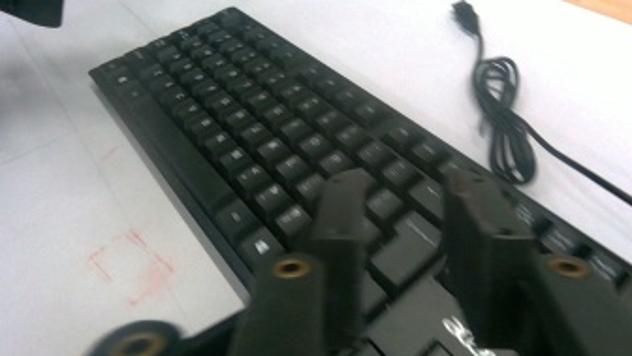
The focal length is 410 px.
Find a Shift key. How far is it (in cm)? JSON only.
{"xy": [409, 253], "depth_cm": 17.9}
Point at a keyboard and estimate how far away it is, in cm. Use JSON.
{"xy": [247, 119], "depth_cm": 24.6}
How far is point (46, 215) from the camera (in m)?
0.23
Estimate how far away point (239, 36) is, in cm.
31.5
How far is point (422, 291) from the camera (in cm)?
17.1
